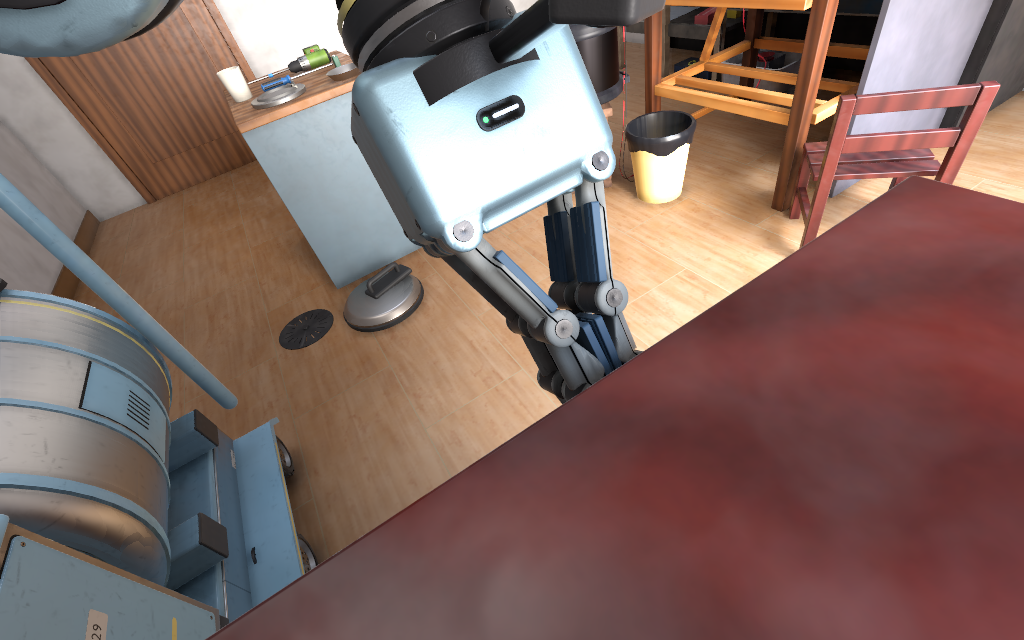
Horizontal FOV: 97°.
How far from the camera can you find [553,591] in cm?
9.8

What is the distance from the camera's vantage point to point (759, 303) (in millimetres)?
143

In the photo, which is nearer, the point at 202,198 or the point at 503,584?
the point at 503,584

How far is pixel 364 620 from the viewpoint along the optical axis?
10.2cm

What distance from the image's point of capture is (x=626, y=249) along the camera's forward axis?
59.43 inches

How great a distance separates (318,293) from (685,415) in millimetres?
1775

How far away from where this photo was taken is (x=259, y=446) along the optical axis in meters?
1.02

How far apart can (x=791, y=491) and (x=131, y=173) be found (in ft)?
11.98

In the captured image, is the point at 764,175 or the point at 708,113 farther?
the point at 708,113

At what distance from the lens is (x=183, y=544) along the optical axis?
0.71 metres

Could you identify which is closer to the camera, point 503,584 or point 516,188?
point 503,584

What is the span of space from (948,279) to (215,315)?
206.2 cm

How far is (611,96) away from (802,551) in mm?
1759

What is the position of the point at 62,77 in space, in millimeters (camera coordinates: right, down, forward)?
(-2376, -1282, 2397)

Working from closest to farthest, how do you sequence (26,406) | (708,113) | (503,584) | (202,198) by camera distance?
(503,584) < (26,406) < (708,113) < (202,198)

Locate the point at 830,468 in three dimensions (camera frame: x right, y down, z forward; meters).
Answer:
(0.073, 0.034, 0.104)

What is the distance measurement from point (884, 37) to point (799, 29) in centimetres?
132.8

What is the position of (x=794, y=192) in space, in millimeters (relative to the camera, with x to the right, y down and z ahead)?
(867, -391, 1392)

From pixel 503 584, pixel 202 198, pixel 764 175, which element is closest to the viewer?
pixel 503 584

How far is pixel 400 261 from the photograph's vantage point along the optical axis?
1.75 metres

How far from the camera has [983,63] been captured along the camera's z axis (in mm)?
1428

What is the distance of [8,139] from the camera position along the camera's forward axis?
235.9cm

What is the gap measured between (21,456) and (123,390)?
19.6 centimetres
